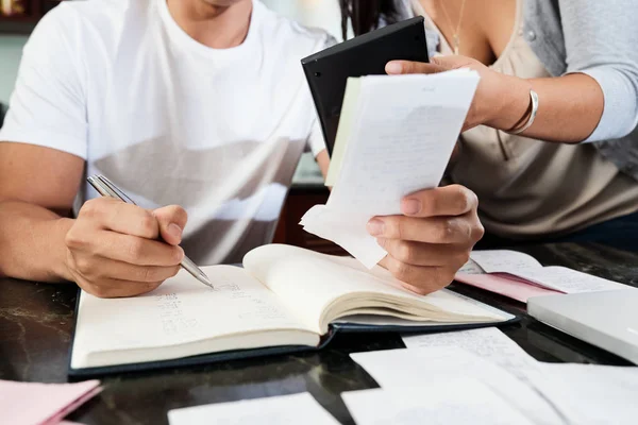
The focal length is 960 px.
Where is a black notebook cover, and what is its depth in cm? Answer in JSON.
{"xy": [256, 351], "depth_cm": 70.2}
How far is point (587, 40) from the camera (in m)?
1.055
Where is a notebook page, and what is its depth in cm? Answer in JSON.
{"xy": [343, 281], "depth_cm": 77.1}
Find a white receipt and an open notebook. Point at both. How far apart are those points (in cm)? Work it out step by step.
White receipt: at (392, 153), depth ≈ 71.8 cm
Open notebook: at (257, 311), depth ≈ 74.2 cm
Offset across the image ≈ 15.9 cm
Depth offset = 74.2 - 71.8 = 2.4 cm
Total distance = √(offset across the image² + depth offset²) = √(15.9² + 2.4²) = 16.1 cm
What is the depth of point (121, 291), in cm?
78.6
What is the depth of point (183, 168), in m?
1.143
